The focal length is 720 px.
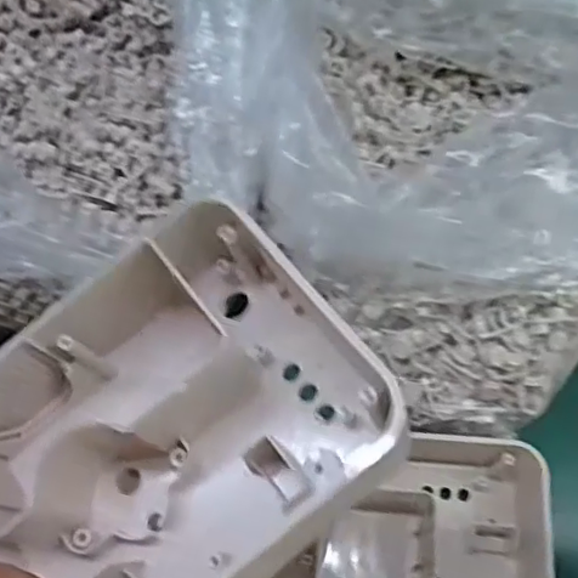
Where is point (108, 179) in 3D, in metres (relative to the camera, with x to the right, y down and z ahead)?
(-0.083, -0.049, 0.338)

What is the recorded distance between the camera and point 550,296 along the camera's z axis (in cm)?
33.1

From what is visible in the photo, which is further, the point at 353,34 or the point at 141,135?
the point at 353,34

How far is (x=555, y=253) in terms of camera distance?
0.327 meters

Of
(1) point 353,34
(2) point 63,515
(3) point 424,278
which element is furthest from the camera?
(1) point 353,34

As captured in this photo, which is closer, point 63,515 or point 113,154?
point 63,515

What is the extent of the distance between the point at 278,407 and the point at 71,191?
167mm

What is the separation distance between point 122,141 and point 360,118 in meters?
0.123

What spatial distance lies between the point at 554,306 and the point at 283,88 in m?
0.158

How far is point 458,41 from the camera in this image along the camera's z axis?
40.3 centimetres

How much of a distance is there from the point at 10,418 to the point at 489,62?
1.016 feet

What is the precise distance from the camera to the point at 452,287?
1.064 feet

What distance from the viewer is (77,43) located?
0.396 meters

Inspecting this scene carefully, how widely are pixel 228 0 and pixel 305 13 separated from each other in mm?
34

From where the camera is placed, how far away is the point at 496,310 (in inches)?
13.01

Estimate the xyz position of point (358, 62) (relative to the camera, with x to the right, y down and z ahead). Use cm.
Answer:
(3.8, -11.9, 40.2)

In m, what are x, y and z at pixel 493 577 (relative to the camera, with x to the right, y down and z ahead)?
(0.096, 0.136, 0.324)

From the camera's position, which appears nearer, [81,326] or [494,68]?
[81,326]

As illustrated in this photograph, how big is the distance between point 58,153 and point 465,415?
229 millimetres

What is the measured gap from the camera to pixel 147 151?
1.126ft

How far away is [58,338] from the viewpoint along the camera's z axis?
220mm

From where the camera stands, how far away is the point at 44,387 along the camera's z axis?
9.26 inches

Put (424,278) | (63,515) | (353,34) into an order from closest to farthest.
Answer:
(63,515) → (424,278) → (353,34)
